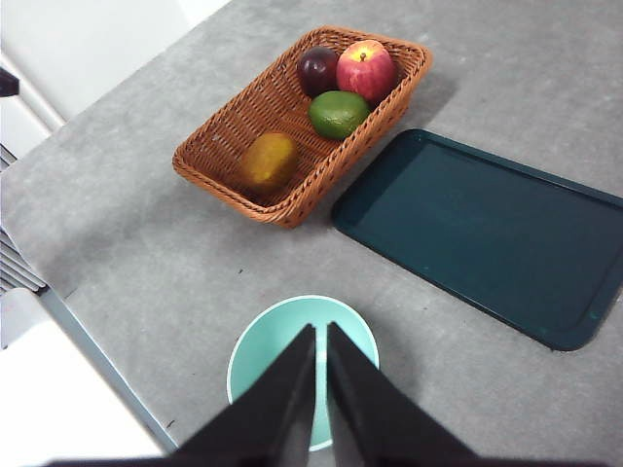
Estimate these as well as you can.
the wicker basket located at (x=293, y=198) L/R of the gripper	left
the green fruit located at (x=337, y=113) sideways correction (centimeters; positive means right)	+2.0
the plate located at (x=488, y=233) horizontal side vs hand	right
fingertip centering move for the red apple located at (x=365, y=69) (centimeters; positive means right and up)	+5.2, +6.4
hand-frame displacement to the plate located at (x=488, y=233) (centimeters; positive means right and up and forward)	+16.1, -8.1, +28.6
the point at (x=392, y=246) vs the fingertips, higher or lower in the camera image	higher
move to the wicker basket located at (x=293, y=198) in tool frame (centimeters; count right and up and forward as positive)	-2.6, -5.3, +30.8
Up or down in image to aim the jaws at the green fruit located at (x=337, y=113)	up
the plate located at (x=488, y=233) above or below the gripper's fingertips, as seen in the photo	above
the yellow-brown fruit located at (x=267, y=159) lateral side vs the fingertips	left
